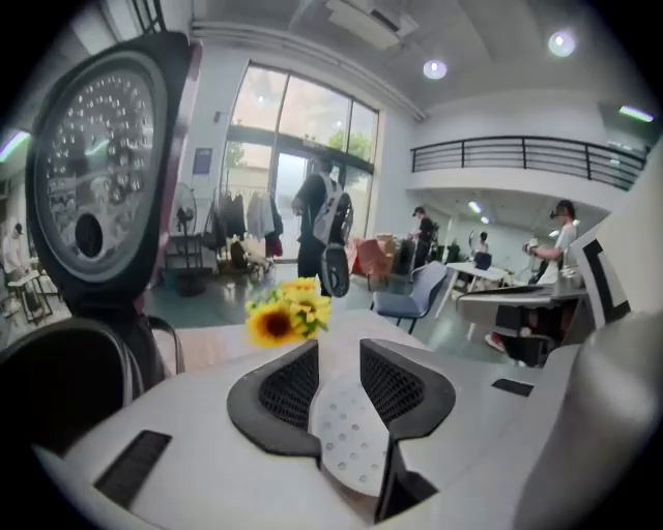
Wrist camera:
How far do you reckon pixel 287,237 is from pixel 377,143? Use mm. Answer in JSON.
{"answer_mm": 3491}

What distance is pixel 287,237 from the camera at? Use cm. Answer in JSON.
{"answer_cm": 323.6}

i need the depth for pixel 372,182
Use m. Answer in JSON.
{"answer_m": 3.930}

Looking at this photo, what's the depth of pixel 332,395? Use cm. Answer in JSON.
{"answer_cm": 22.7}

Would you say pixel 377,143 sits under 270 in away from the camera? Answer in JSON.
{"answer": true}

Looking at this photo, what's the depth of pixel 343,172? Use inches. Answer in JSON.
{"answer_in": 135.1}

